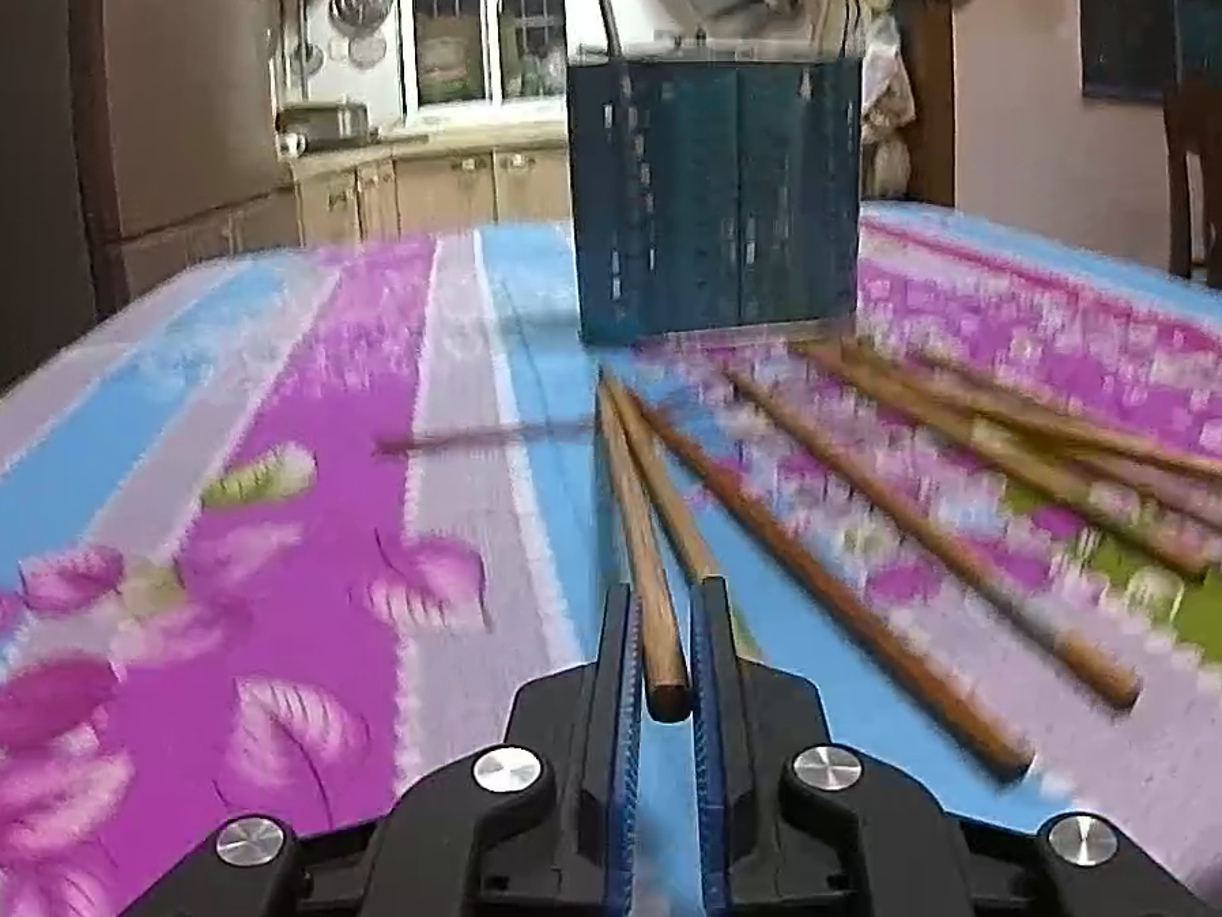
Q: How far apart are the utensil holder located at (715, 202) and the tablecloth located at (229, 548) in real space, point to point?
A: 0.260 meters
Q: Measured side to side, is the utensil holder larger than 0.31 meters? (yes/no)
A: no
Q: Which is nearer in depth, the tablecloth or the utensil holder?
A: the tablecloth
